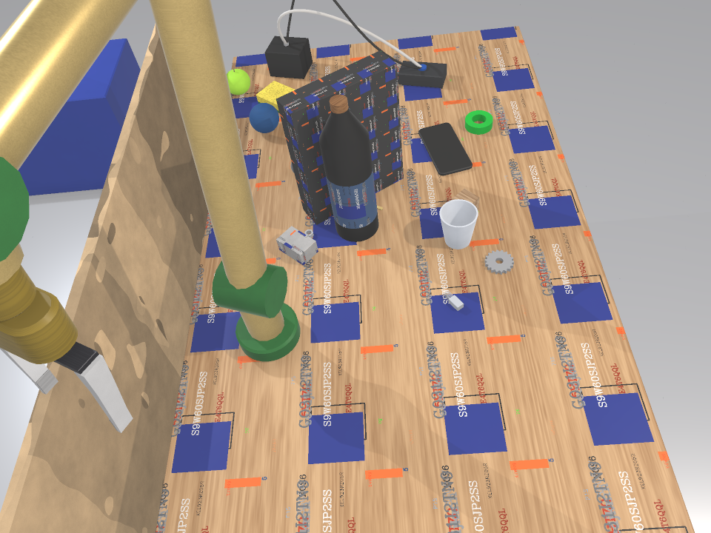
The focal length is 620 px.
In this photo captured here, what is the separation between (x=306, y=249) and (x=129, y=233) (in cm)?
33.8

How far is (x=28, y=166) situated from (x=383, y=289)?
1706 mm

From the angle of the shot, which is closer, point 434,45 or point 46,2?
point 46,2

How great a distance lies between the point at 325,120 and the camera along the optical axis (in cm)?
110.6

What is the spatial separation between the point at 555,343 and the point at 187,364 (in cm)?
64.3

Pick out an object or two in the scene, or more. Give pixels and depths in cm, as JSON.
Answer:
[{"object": "phone", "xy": [445, 149], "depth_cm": 136.7}, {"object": "box", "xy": [297, 245], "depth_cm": 120.4}]

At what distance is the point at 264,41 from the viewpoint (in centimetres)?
287.0

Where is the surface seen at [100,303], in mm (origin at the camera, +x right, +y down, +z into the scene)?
(-428, 61, 1040)

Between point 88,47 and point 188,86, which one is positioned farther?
point 188,86

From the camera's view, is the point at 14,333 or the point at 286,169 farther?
the point at 286,169

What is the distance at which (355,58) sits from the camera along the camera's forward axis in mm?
1627

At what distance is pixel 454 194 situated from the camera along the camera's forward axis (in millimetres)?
1292

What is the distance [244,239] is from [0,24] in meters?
3.13

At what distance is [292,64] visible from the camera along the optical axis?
1.56 meters

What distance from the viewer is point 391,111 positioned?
1183 millimetres

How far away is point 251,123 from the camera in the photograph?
144.6 centimetres

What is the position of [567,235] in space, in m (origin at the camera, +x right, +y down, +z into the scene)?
(0.408, -0.059, 1.194)

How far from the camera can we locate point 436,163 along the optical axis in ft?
4.40
